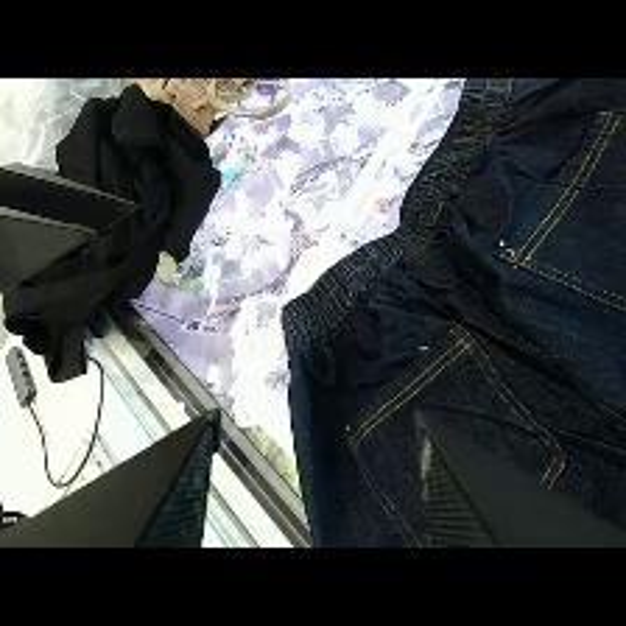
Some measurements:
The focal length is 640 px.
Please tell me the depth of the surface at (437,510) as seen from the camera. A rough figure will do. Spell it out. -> Sixteen centimetres
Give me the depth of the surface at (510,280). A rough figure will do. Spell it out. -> Forty-two centimetres
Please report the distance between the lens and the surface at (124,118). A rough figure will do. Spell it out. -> Seventy-nine centimetres
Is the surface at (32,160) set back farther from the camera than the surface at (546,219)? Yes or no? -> Yes
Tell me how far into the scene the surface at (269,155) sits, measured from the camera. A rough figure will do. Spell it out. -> Sixty-seven centimetres
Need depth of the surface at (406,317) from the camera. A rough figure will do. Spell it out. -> Forty-eight centimetres
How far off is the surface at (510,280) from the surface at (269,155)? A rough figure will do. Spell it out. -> Thirty-four centimetres
